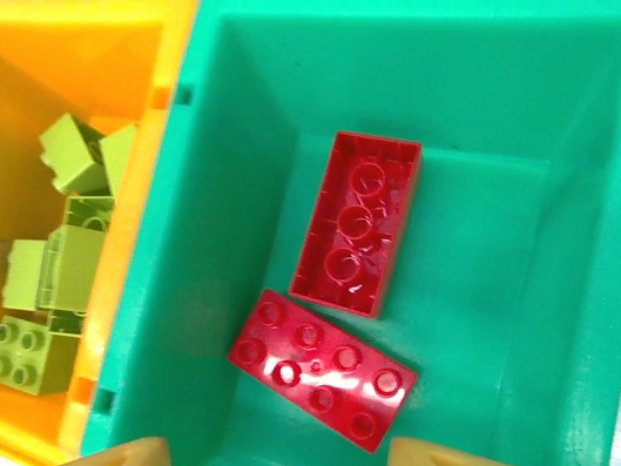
Suppose the robot spins its wrist half a turn around the camera's viewing axis. Would the lime green lego at pixel (32, 360) then appear right or left of the red lego at pixel (352, 387)?
right

Which arrow key, right or left, moves a cursor on this image from the red lego at pixel (352, 387) toward the lime green lego at pixel (32, 360)?
left

